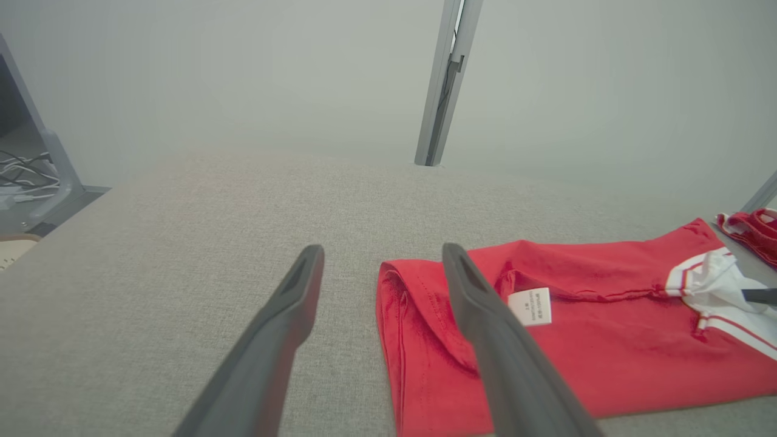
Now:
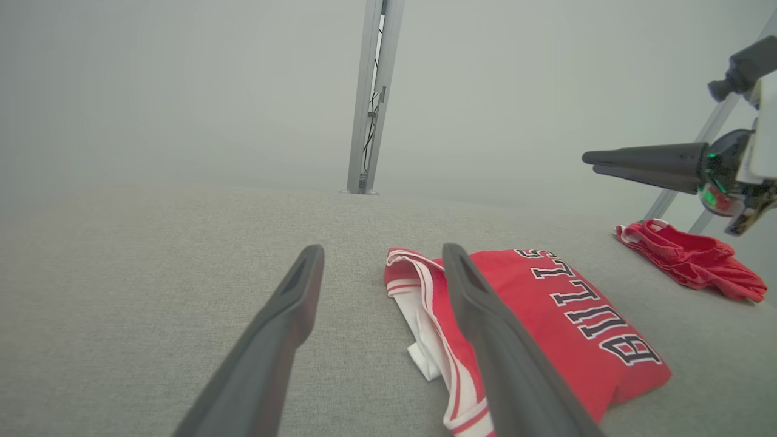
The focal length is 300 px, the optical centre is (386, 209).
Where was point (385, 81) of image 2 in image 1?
[463, 50]
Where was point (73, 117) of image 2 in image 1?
[171, 84]
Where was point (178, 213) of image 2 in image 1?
[276, 174]
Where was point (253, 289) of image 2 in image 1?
[353, 247]
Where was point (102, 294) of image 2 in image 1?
[224, 242]
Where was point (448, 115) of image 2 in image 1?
[529, 85]
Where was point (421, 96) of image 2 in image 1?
[501, 65]
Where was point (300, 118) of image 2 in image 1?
[374, 87]
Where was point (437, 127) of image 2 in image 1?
[515, 98]
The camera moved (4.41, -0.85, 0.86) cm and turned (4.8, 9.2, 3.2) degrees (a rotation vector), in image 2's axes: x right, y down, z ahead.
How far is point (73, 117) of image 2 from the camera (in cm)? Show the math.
Match in image 1: (171, 84)
Lens distortion: too large to triangulate
Estimated depth ~ 58.7 cm
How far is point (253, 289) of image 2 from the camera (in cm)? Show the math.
Match in image 1: (353, 247)
Lens distortion: small
With the camera's turn undone = (353, 247) rotated by (-4.8, -9.2, -3.2) degrees = (305, 278)
Parallax in x = 305 - 253 = 52 px
Pixels from centre = 305 - 386 = -81 px
Depth = (focal length * move right - pixels from centre * move ahead) / parallax = (300 * 4.41 - (-81) * 0.86) / 52 = (1323 - (-69.66)) / 52 = 1392.66 / 52 = 26.8 cm
